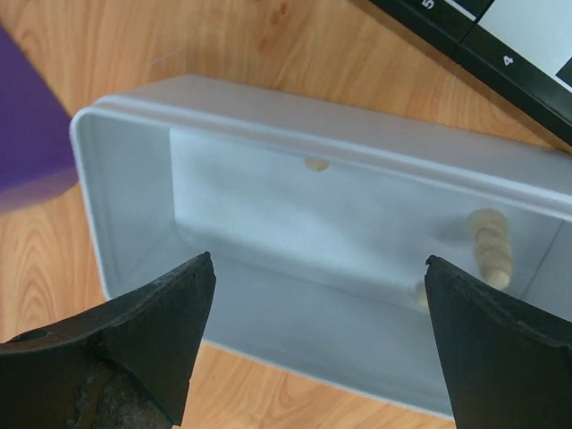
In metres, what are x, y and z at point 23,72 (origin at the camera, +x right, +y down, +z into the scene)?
(-0.131, -0.071, 0.207)

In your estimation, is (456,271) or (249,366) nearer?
(456,271)

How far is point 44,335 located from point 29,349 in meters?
0.014

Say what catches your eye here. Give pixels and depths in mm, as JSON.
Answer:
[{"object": "white tray", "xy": [250, 197], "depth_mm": 204}]

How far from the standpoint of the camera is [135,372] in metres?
0.089

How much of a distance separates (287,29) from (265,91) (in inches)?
1.05

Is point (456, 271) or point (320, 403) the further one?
point (320, 403)

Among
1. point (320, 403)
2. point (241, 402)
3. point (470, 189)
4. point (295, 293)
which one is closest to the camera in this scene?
point (470, 189)

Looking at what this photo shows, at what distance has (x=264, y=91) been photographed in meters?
0.171

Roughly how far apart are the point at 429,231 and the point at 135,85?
16.0 centimetres

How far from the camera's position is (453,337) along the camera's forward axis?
4.48 inches

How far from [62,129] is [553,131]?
0.230m

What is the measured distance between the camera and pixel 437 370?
168 mm

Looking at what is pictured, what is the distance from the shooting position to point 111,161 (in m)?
0.163

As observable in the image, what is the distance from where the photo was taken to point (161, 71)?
18.9cm

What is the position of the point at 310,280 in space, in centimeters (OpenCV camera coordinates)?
(1.4, 3.7, 21.7)

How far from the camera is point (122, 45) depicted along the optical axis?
0.624 ft

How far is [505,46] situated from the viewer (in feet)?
0.403
